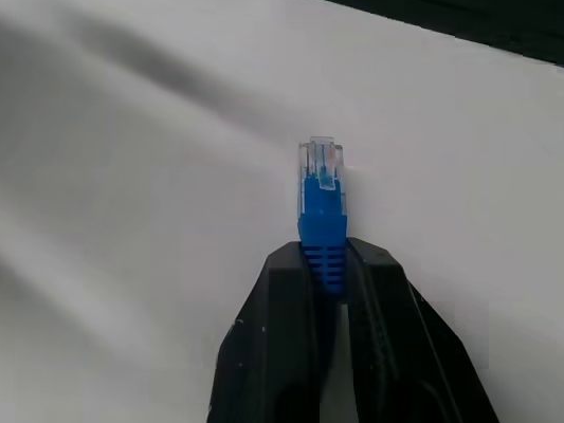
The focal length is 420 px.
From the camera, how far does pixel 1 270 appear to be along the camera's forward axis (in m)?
0.112

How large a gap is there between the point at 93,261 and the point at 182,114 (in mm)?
56

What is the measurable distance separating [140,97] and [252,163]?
50mm

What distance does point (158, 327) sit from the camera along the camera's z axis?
0.102 metres

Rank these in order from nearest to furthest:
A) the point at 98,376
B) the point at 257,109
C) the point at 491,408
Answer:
the point at 491,408
the point at 98,376
the point at 257,109

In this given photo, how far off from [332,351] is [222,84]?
10.0cm

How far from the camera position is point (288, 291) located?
2.86 inches

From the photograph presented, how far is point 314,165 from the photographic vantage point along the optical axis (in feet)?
0.351

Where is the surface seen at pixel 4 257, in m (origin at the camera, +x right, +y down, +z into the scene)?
(-0.076, 0.013, 0.114)

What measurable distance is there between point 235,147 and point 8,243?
0.070m

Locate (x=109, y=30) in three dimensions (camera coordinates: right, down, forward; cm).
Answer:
(-6.8, -7.1, 16.4)

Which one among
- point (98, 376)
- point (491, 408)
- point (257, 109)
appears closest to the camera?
point (491, 408)

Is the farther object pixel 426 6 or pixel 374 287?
pixel 426 6

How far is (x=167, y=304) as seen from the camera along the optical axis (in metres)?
0.105

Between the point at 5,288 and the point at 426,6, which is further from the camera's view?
the point at 426,6

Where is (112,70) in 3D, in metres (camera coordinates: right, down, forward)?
(-0.062, -0.051, 0.152)

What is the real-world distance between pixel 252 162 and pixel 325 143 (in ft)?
0.077

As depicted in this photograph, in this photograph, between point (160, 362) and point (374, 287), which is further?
point (160, 362)

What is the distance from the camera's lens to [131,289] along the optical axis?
10.7 centimetres

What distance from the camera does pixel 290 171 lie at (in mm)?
124

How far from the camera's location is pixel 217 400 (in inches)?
2.38

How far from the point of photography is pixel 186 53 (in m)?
0.156

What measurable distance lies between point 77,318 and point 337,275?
0.216 feet
